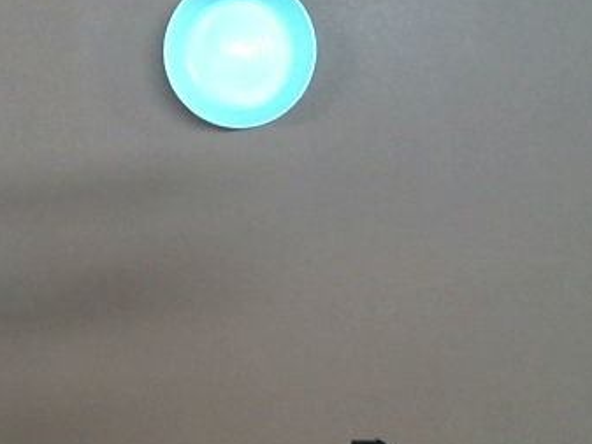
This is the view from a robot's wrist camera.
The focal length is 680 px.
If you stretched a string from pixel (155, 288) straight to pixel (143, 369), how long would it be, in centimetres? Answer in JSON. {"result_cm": 7.9}
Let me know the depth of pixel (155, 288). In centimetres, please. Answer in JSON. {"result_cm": 60.4}
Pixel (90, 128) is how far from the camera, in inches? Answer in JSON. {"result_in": 22.4}
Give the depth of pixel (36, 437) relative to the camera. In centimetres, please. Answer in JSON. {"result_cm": 62.0}
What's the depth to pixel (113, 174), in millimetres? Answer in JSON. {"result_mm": 580}
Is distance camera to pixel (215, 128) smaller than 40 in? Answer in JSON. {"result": true}
